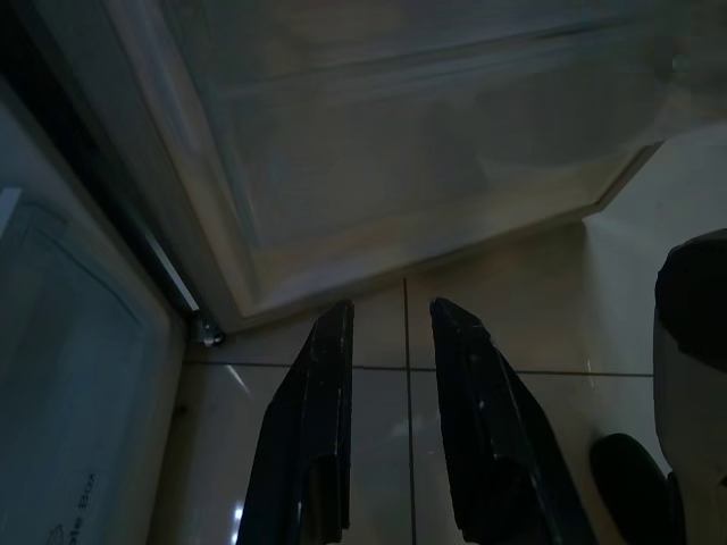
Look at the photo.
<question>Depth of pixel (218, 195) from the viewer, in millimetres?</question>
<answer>The distance between the lens and pixel (218, 195) is 317 mm.</answer>
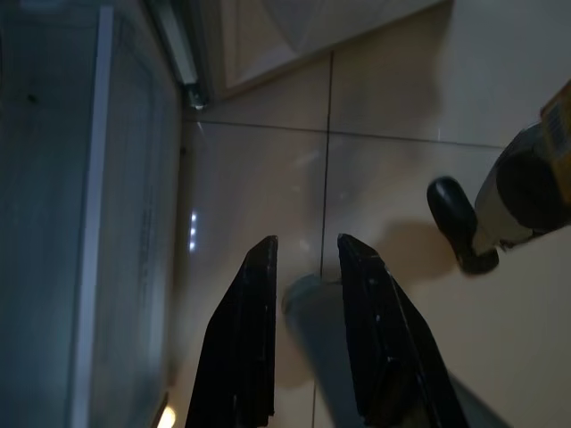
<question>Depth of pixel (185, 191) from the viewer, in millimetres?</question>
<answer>The distance between the lens and pixel (185, 191) is 576 mm.</answer>
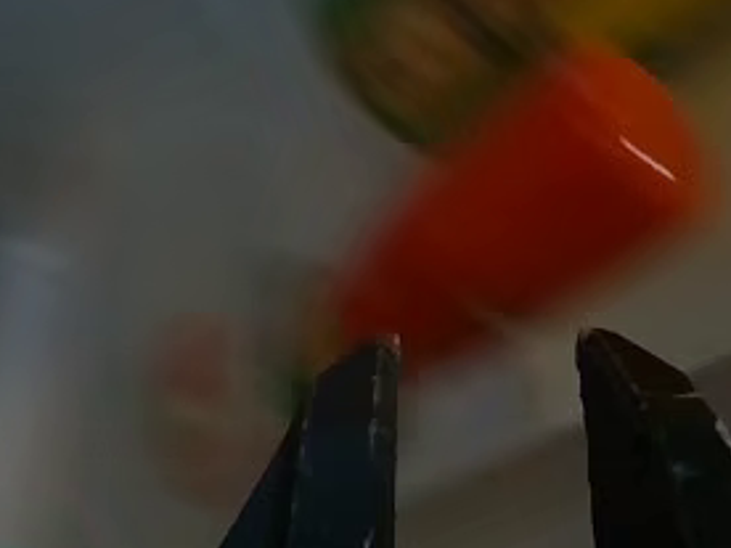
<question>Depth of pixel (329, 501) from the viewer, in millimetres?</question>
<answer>The distance between the lens and pixel (329, 501) is 79 mm.</answer>
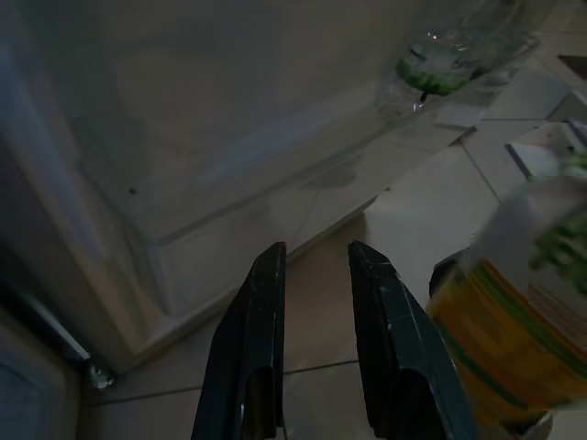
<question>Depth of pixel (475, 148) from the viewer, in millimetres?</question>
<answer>The distance between the lens and pixel (475, 148) is 944 mm.</answer>
